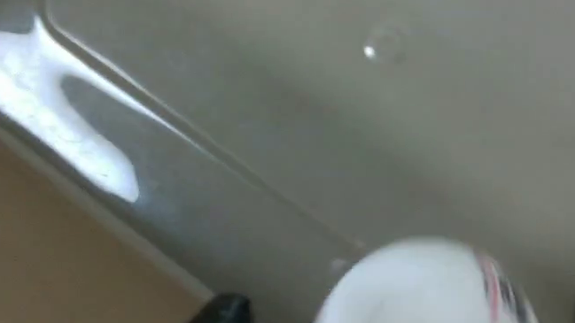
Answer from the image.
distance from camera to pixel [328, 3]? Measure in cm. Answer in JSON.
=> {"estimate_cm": 21.3}
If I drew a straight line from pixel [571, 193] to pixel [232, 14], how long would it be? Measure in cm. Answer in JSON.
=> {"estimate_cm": 10.1}
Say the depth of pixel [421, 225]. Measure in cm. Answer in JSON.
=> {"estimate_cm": 20.6}
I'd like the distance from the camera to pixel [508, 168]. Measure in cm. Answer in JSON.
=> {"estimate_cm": 20.2}
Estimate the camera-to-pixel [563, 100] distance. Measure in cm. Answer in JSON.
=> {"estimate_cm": 19.9}
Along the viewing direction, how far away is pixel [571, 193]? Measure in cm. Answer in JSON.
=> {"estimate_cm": 19.9}
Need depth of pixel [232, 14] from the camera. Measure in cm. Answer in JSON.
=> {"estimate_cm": 21.9}
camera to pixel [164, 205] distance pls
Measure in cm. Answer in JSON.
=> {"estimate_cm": 22.1}
